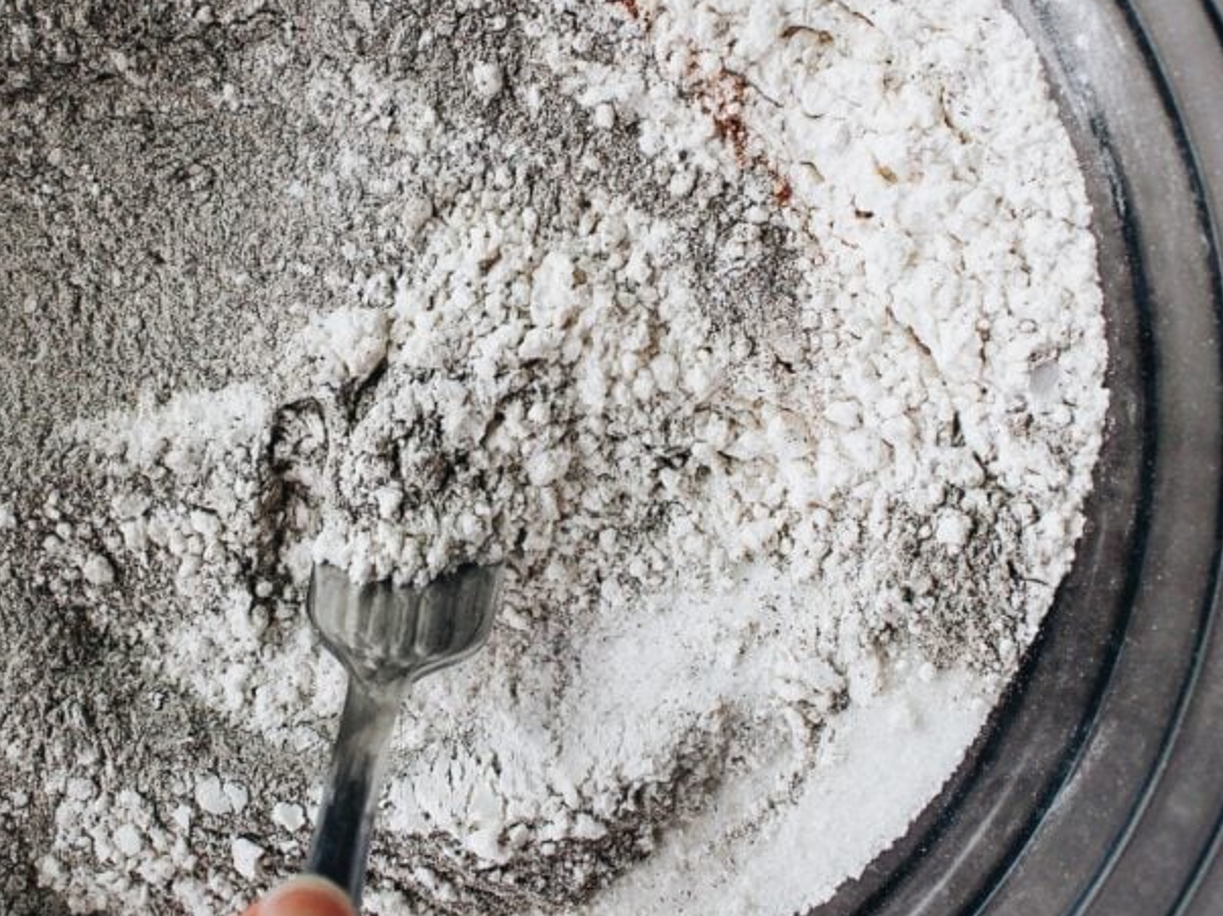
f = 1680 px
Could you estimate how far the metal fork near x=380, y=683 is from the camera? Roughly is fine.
Close to 22 centimetres.

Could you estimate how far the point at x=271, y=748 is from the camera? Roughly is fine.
Close to 24 centimetres.

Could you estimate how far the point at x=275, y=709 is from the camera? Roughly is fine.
Close to 24 centimetres.

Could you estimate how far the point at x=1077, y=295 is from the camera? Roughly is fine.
Close to 23 centimetres.

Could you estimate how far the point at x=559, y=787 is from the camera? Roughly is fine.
Close to 23 centimetres.

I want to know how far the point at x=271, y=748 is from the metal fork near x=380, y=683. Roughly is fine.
Straight line: 3 centimetres.

